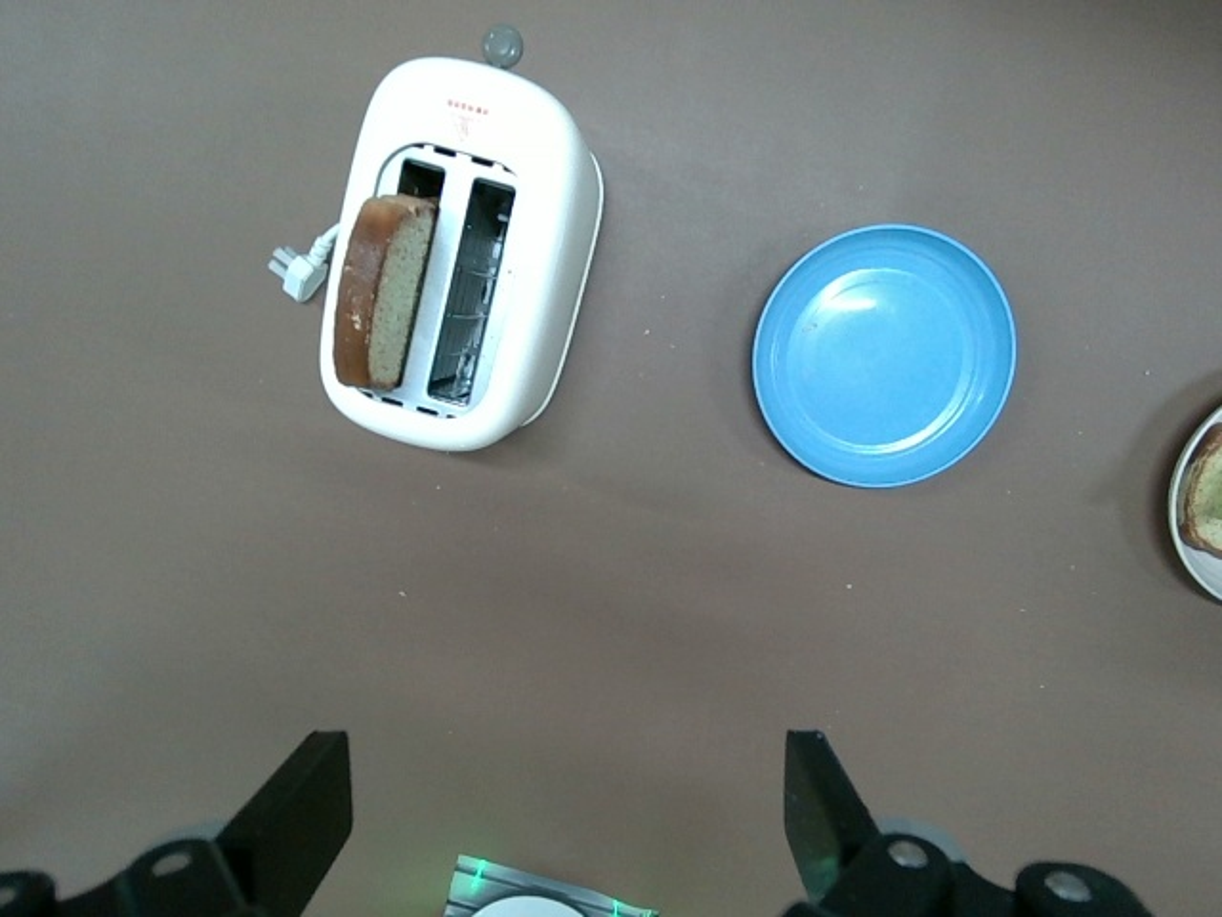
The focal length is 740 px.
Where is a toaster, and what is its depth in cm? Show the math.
Pixel: (537, 211)
Edges: (412, 445), (506, 72)
Span in pixels = √((506 - 412)² + (445 - 72)²) = 385 px
Real span ≈ 21.7 cm
Distance from the camera = focal length × real span / span in pixels = 740 × 21.7 / 385 = 41.7 cm
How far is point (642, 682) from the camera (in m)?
0.645
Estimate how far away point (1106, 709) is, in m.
0.631
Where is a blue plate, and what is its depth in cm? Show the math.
Pixel: (884, 358)
Edges: (753, 357), (1016, 357)
Span in pixels = 1016 - 753 = 263 px
Real span ≈ 19.8 cm
Distance from the camera = focal length × real span / span in pixels = 740 × 19.8 / 263 = 55.7 cm
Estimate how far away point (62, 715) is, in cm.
68.0
